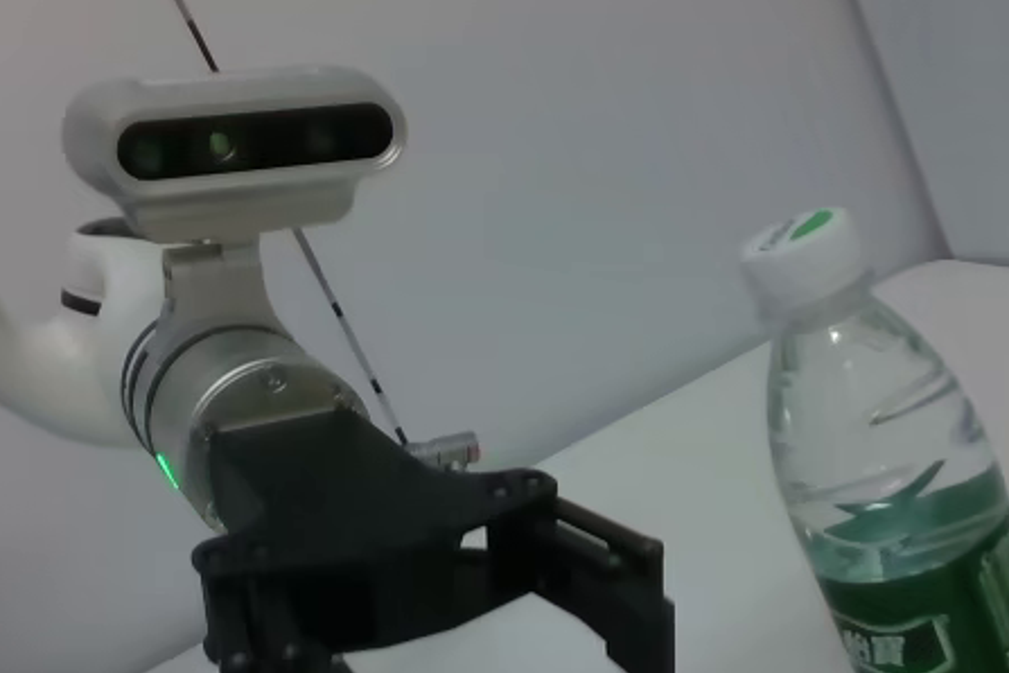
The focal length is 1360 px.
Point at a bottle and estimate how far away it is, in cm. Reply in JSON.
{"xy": [888, 475], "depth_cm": 37.1}
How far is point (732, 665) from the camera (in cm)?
53.5
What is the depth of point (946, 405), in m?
0.374
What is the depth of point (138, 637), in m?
0.819
